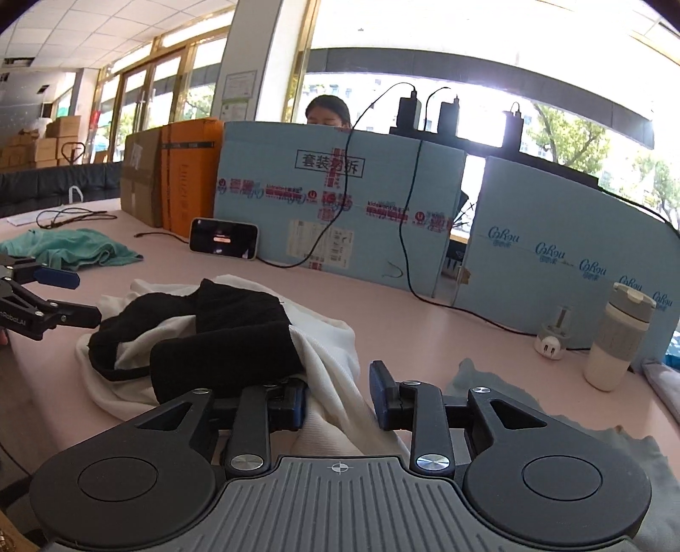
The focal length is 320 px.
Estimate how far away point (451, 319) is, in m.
0.503
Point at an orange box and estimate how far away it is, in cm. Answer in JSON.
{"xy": [190, 144], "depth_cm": 60.1}
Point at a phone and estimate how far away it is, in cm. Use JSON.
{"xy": [211, 236], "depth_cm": 60.3}
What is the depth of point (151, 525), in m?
0.034
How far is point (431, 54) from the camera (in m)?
2.712
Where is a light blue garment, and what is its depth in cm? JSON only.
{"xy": [69, 250], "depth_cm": 42.2}
